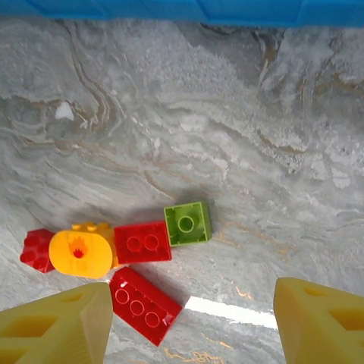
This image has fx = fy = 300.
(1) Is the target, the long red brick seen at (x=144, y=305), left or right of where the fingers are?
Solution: Left.
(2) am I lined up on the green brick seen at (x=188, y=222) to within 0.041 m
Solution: No.
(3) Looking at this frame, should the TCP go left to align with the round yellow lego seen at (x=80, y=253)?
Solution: Yes.
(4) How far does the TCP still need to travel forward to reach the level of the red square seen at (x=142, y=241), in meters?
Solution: Roughly 0.131 m.
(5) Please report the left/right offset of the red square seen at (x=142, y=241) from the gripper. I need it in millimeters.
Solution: Left 39 mm.
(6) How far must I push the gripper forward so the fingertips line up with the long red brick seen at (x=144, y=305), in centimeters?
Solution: Roughly 10.8 cm.
